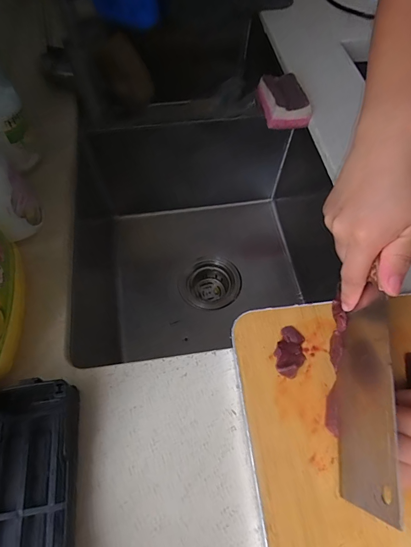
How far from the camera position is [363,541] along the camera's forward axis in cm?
26.1

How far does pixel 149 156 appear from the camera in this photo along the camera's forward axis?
587mm

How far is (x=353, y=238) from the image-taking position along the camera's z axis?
0.25 meters

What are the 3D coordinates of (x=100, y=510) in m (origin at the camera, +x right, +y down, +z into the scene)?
(-0.086, 0.194, 0.277)

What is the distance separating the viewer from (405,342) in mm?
337

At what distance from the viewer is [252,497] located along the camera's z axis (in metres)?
0.28

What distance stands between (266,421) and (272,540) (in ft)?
0.28

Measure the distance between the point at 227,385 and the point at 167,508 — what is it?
112mm

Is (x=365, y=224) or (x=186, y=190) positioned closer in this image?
(x=365, y=224)

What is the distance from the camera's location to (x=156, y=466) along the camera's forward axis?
293 millimetres

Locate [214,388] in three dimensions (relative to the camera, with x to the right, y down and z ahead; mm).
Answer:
(9, 111, 327)

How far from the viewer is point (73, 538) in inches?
10.49

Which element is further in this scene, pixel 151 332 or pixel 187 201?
pixel 187 201

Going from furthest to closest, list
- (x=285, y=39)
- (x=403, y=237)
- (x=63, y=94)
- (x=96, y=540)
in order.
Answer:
1. (x=285, y=39)
2. (x=63, y=94)
3. (x=96, y=540)
4. (x=403, y=237)

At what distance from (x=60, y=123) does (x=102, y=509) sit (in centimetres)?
53.5

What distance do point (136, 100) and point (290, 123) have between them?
0.975 ft

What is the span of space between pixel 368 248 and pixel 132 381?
23.8 cm

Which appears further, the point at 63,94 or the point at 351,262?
the point at 63,94

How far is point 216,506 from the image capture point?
280 mm

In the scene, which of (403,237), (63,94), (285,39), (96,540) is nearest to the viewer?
(403,237)

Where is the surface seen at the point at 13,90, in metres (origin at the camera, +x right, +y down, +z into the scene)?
(-0.223, -0.213, 0.394)

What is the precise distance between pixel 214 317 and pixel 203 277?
0.378 feet

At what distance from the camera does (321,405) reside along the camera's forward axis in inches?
12.11
